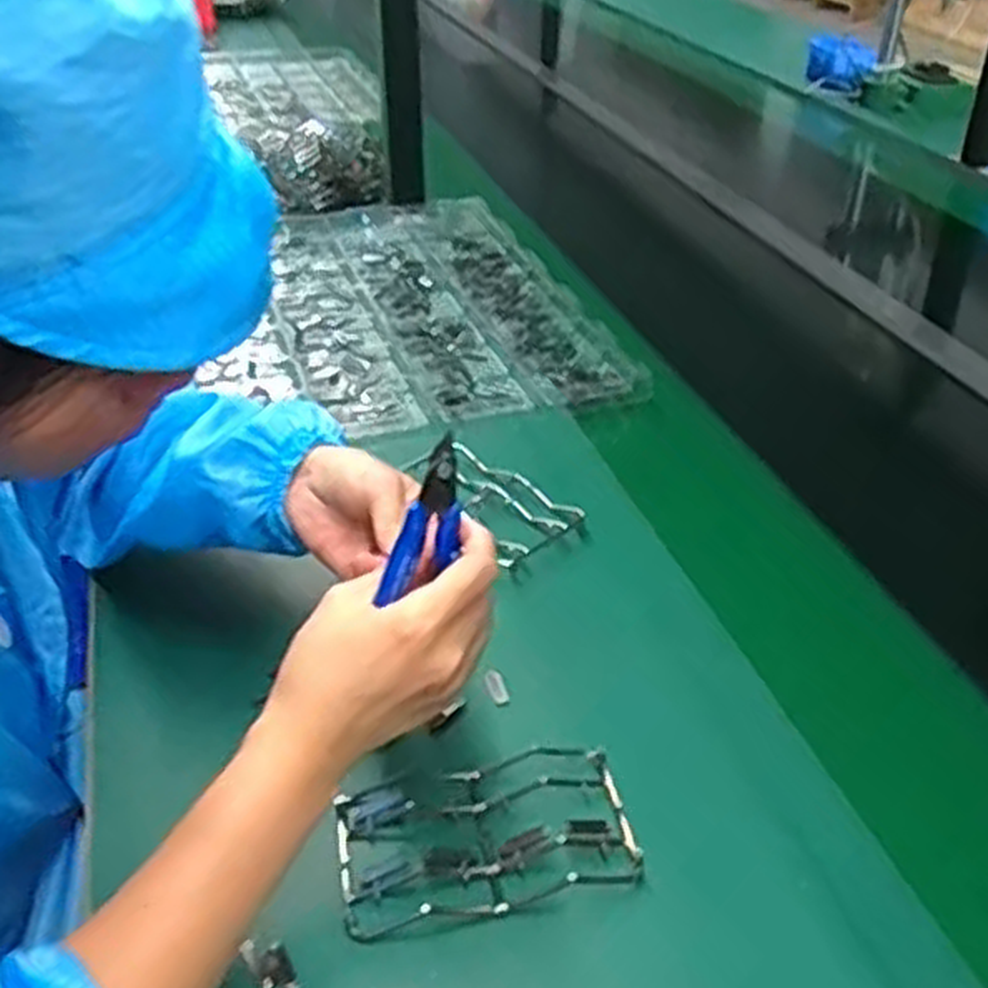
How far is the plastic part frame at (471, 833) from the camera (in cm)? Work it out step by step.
Edges: (337, 869), (626, 810)
True size ~ 15.2 cm
Size in pixels = sqrt((626 - 337)**2 + (869 - 810)**2) = 295 px
Focal length ~ 1040 px
Distance from the camera = focal length * true size / size in pixels = 1040 * 15.2 / 295 = 53.6 cm
